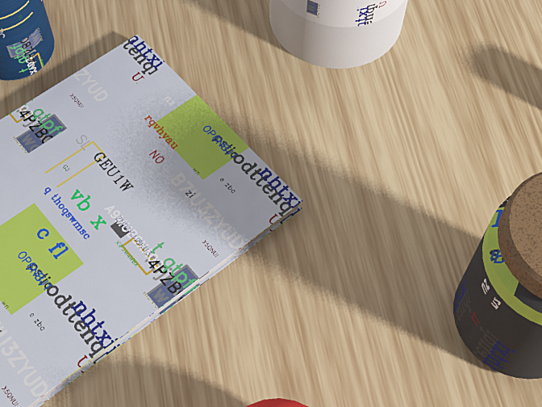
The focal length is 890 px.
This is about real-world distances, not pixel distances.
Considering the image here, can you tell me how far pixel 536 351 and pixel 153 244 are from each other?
20.9 cm

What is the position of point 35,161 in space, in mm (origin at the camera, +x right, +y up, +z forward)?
(-139, 25, 519)

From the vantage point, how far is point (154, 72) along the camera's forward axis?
1.813 ft

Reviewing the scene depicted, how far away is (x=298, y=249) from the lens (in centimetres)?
50.6

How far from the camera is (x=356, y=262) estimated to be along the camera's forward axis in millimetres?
503

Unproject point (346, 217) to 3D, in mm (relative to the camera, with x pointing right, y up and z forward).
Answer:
(44, -8, 516)

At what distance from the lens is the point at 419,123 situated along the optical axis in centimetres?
54.9

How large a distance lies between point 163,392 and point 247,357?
48mm

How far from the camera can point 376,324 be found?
48.5cm

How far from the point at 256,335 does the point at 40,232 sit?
13.5 cm

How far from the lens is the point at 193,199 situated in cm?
50.9

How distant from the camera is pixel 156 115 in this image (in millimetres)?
536

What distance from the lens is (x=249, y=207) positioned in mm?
507

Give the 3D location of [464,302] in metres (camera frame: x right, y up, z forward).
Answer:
(0.099, -0.051, 0.459)

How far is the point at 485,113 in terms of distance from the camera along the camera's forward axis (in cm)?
55.4
